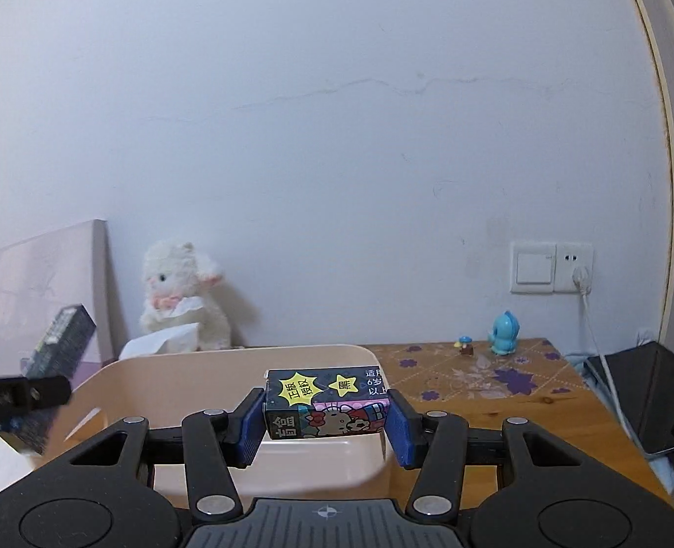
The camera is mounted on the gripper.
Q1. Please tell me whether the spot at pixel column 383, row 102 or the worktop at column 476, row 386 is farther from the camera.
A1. the spot at pixel column 383, row 102

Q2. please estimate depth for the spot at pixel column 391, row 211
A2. Roughly 59.9 centimeters from the viewpoint.

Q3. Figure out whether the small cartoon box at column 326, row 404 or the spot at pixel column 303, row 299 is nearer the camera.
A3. That's the small cartoon box at column 326, row 404.

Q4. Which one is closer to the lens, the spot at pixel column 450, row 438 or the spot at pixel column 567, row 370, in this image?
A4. Going with the spot at pixel column 450, row 438.

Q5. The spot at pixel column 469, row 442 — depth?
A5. That's 8.4 centimeters.

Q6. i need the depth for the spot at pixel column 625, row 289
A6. It's roughly 56.4 centimeters from the lens.

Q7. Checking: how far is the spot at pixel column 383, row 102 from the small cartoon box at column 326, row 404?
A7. Estimated: 55.8 centimeters.

